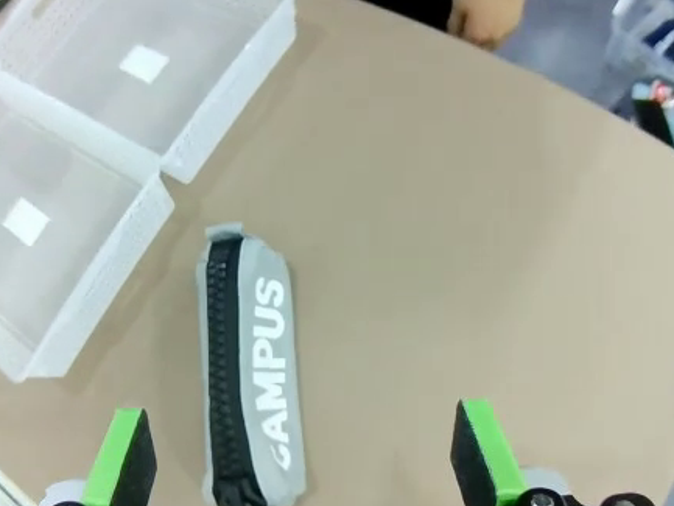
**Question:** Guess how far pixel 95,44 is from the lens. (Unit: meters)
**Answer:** 0.575 meters, roughly.

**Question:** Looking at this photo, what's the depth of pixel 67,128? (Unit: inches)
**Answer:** Close to 19.7 inches.

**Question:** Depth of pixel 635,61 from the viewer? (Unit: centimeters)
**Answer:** 150.3 centimeters from the camera.

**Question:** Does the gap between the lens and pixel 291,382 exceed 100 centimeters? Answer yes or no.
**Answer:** No

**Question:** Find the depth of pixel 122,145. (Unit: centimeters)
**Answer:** About 45.0 centimeters from the camera.

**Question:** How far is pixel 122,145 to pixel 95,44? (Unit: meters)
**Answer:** It's about 0.214 meters.

